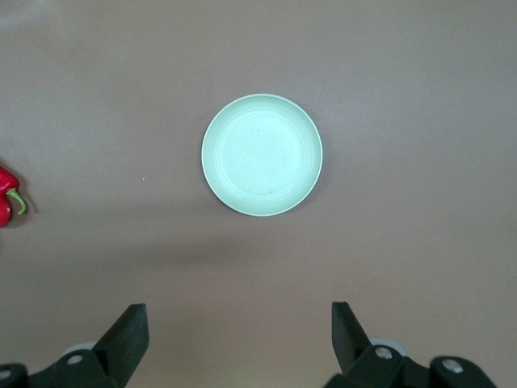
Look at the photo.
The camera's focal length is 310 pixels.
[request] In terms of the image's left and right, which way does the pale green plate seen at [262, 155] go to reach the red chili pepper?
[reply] left
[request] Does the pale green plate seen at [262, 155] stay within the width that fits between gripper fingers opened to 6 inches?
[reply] no
